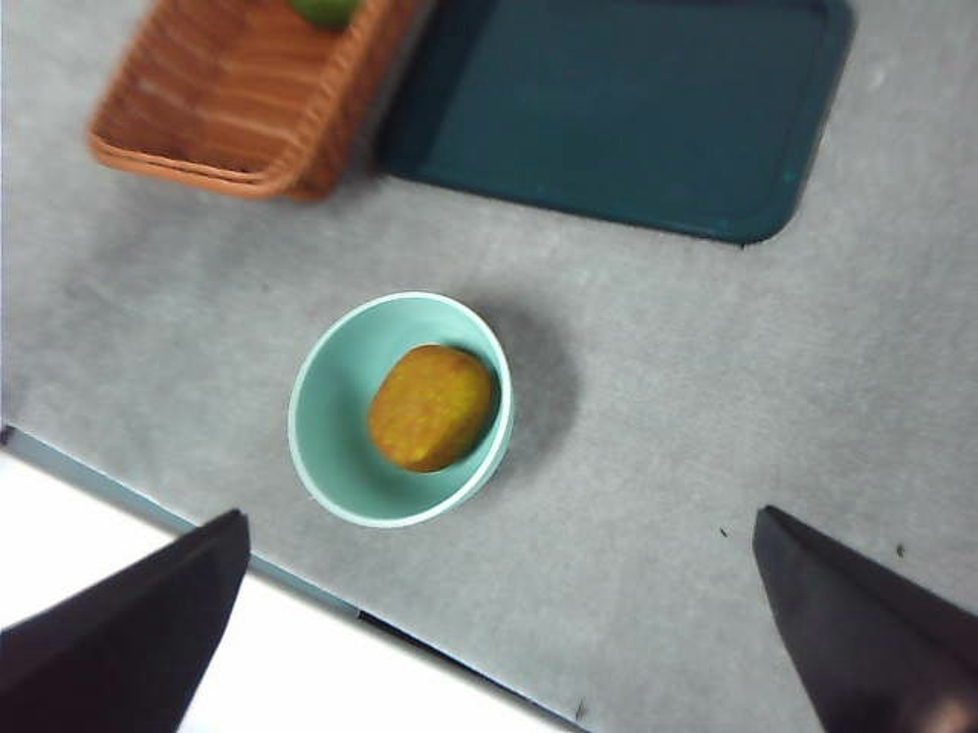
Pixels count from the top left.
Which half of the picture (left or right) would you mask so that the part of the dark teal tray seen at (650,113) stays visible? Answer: left
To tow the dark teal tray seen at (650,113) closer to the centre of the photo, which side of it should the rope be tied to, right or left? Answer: left
